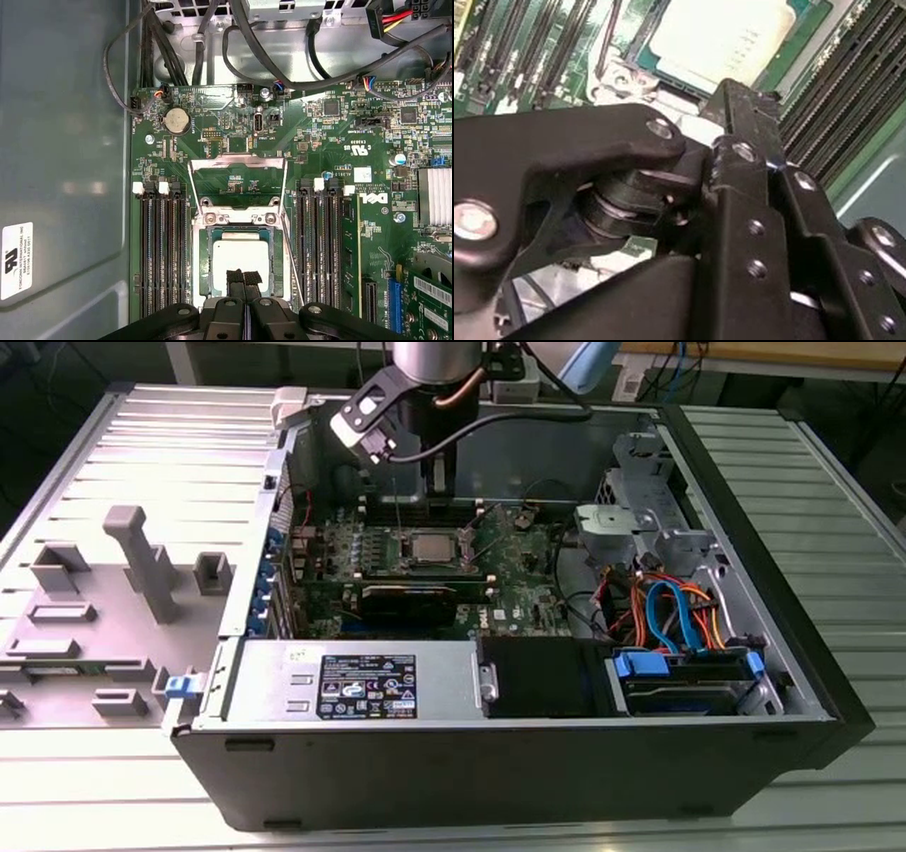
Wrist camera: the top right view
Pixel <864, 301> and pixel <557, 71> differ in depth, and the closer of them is pixel <864, 301>.
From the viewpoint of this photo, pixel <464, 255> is 6.6 cm away.
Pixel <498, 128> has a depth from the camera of 8.9 cm.
